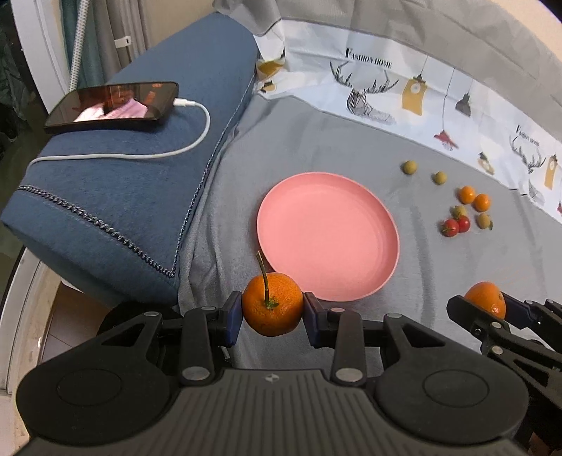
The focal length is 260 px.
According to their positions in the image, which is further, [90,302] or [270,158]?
[90,302]

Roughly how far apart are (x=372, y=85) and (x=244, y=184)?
18.31 inches

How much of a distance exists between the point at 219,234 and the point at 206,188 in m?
0.079

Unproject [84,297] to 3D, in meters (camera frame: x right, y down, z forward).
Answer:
(-0.618, 0.206, 0.666)

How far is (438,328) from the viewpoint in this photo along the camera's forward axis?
0.300m

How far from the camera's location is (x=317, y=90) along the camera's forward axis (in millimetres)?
556

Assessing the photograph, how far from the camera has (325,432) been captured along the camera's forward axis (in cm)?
4.1

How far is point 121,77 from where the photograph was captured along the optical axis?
0.272 metres

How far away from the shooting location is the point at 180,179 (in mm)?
272

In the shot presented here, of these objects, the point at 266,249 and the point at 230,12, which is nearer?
the point at 266,249

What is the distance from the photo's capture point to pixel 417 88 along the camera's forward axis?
54.3cm

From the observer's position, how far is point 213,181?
1.186 ft

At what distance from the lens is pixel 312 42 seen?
52.0 centimetres

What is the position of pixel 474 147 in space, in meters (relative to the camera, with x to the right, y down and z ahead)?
(0.555, -0.243, 0.537)

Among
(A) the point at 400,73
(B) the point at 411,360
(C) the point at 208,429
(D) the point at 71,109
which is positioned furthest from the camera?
(A) the point at 400,73

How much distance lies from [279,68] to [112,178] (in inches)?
21.15

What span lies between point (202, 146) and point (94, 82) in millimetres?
595
